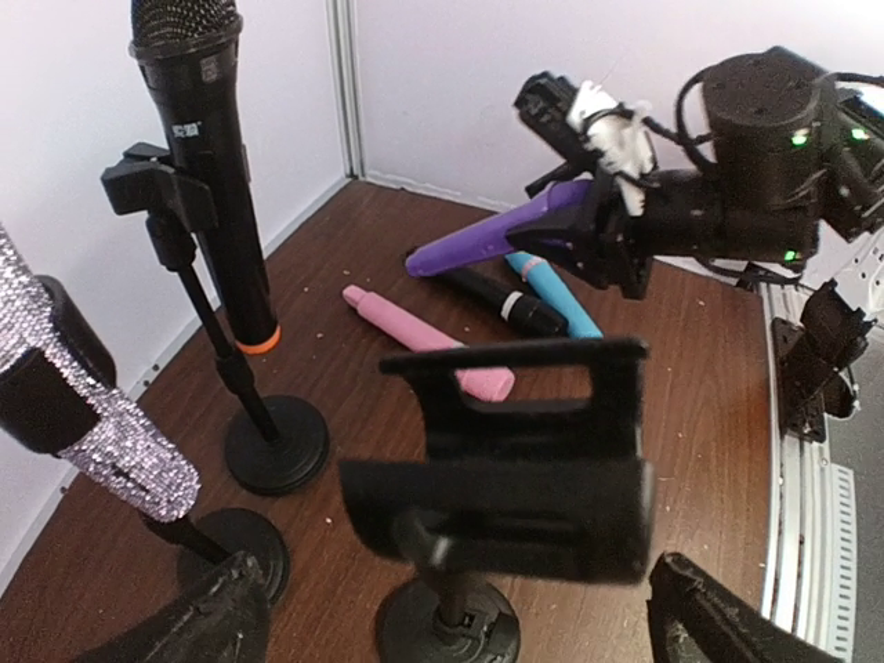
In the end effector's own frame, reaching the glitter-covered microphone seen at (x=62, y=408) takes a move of 12.5 cm left, 2.3 cm up and 2.8 cm forward.
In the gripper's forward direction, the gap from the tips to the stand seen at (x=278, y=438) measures 28.2 cm.
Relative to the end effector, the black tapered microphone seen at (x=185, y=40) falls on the left.
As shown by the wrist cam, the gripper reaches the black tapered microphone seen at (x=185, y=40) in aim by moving up.
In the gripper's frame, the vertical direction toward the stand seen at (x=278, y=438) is down.
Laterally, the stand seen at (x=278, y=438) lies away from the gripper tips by 17.4 cm left.
